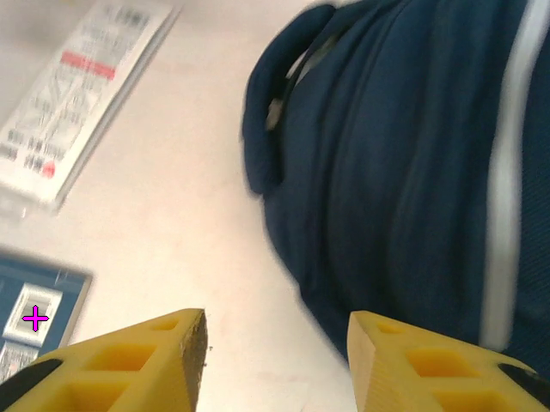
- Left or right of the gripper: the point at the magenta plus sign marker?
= left
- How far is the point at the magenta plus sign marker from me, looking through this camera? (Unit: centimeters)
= 23
